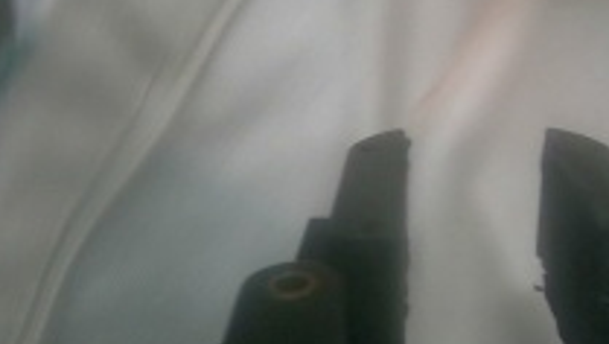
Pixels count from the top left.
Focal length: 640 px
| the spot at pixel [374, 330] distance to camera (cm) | 7.5 |
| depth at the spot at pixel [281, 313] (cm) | 6.7 |
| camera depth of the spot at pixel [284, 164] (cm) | 14.5 |
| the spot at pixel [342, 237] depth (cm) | 7.8 |
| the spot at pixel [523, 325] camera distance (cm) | 15.0 |
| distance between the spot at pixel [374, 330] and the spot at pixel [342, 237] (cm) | 1.2 |
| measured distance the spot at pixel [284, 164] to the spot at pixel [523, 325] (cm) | 7.0 |
